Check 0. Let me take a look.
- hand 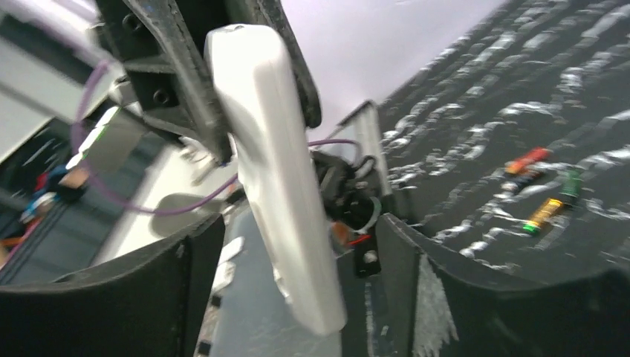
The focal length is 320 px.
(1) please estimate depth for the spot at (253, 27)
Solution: Close to 8.7 cm.
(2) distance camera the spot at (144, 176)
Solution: Roughly 231.8 cm from the viewpoint.
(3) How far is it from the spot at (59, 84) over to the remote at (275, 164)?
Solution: That's roughly 312.1 cm.
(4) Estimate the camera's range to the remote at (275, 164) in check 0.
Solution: Its depth is about 9.8 cm.
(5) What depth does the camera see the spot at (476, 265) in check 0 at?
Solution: About 8.3 cm.
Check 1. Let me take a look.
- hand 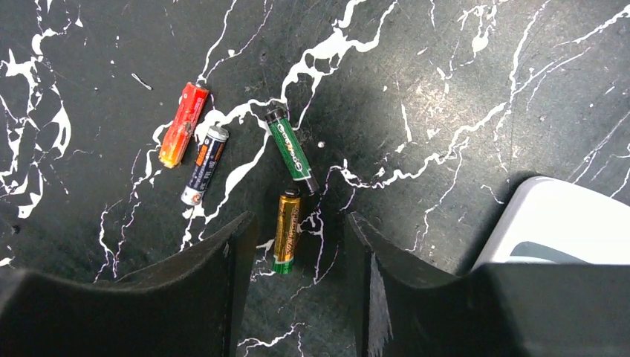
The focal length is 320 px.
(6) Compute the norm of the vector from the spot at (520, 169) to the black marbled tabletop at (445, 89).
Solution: It's about 5.0 cm.
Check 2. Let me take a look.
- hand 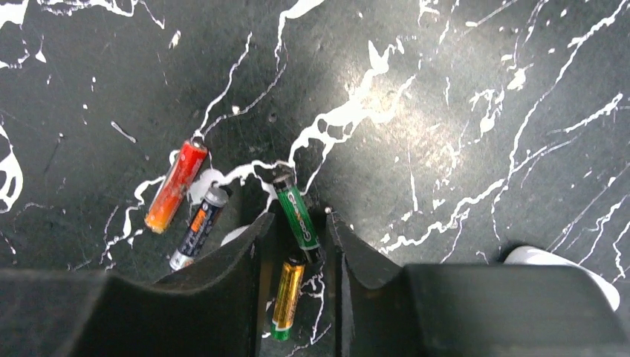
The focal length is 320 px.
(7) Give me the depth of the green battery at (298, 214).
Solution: Close to 14.4 cm.
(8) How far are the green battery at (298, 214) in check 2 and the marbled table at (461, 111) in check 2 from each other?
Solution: About 8.5 cm apart.
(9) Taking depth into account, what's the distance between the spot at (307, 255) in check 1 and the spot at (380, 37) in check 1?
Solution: Around 11.2 cm, point to point.
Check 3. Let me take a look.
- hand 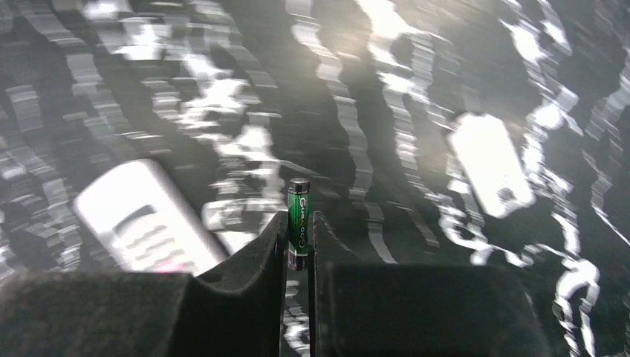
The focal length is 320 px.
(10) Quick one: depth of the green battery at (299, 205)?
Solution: It's roughly 14.8 cm from the lens.
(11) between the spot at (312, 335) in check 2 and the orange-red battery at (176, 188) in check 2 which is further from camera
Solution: It's the spot at (312, 335) in check 2.
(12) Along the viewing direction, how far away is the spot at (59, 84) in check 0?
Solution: 243.0 cm from the camera.
